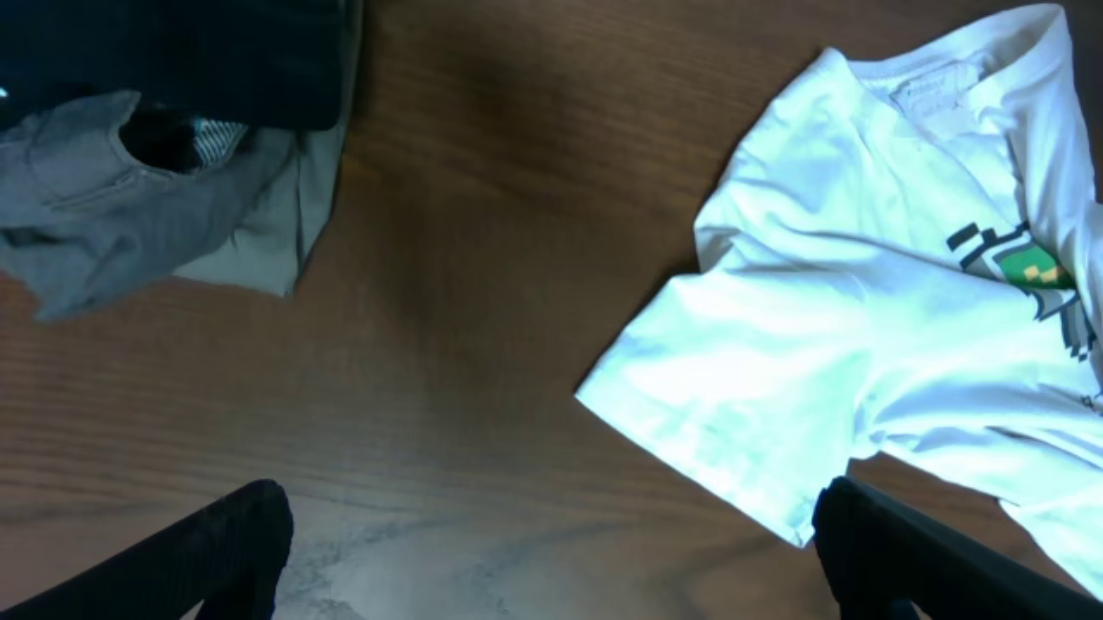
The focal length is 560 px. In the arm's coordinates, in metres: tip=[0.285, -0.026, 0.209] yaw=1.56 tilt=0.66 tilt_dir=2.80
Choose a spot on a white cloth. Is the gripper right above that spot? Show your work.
White cloth: at (852, 343)
Going straight down, the gripper lands at: (456, 434)
Error right in the image ≈ 0.255 m
Error up in the image ≈ 0.057 m
Image right, in the arm's axes = (cos(yaw), sin(yaw)) = (cos(1.56), sin(1.56)) = (0.011, 1.000)
Image up, in the arm's axes = (-sin(yaw), cos(yaw)) = (-1.000, 0.011)
Move = error right × image right + error up × image up = 0.255 × (0.011, 1.000) + 0.057 × (-1.000, 0.011) = (-0.054, 0.256) m
Target = tip + move = (0.285, -0.026) + (-0.054, 0.256) = (0.231, 0.230) m
Distance to move = √((-0.054)² + 0.256²) = 0.262 m
Lined up (within 0.02 m)? 0.262 ≥ 0.02, so no
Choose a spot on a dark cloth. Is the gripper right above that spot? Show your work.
Dark cloth: at (228, 59)
Going straight down, the gripper lands at: (456, 434)
Error right in the image ≈ -0.101 m
Error up in the image ≈ 0.149 m
Image right, in the arm's axes = (cos(yaw), sin(yaw)) = (cos(1.56), sin(1.56)) = (0.011, 1.000)
Image up, in the arm's axes = (-sin(yaw), cos(yaw)) = (-1.000, 0.011)
Move = error right × image right + error up × image up = -0.101 × (0.011, 1.000) + 0.149 × (-1.000, 0.011) = (-0.150, -0.099) m
Target = tip + move = (0.285, -0.026) + (-0.150, -0.099) = (0.135, -0.125) m
Distance to move = √((-0.150)² + (-0.099)²) = 0.180 m
Lined up (within 0.02 m)? 0.180 ≥ 0.02, so no
